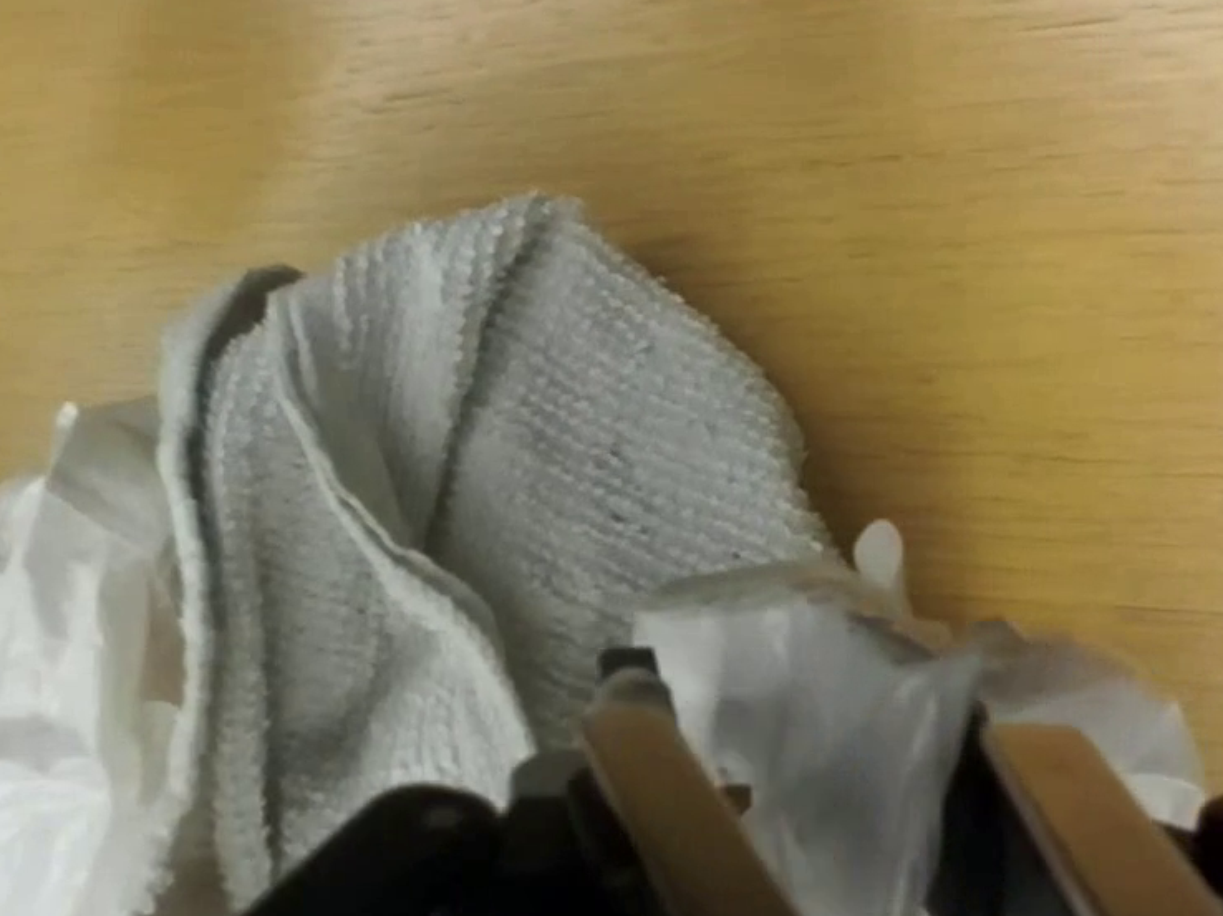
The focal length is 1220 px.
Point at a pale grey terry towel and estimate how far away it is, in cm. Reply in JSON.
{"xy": [479, 444], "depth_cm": 25.7}
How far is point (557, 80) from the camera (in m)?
0.29
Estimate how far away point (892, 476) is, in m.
0.28
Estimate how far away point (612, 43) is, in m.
0.28
